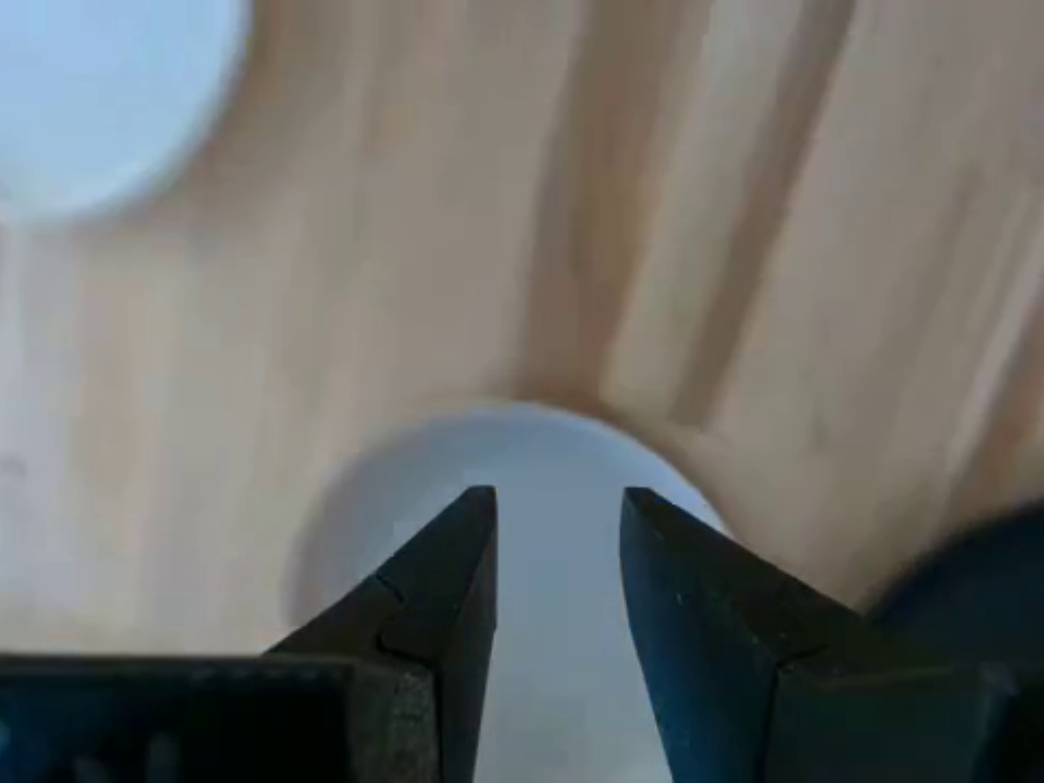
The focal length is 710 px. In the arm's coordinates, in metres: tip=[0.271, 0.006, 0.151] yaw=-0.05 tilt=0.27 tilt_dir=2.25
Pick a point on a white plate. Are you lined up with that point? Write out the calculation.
White plate: pixel (46, 101)
Spot straight below the gripper: (610, 386)
Offset right in the image ≈ -0.226 m
Offset up in the image ≈ 0.115 m
Image right, in the arm's axes = (cos(yaw), sin(yaw)) = (cos(-0.05), sin(-0.05)) = (0.999, -0.050)
Image up, in the arm's axes = (-sin(yaw), cos(yaw)) = (0.050, 0.999)
Move = offset right · image right + offset up · image up = -0.226 · (0.999, -0.050) + 0.115 · (0.050, 0.999) = (-0.220, 0.126) m
Goal = tip + move = (0.271, 0.006) + (-0.220, 0.126) = (0.051, 0.132) m
Length of the move = √((-0.220)² + 0.126²) = 0.254 m
Lined up (within 0.02 m)? 0.254 ≥ 0.02, so no
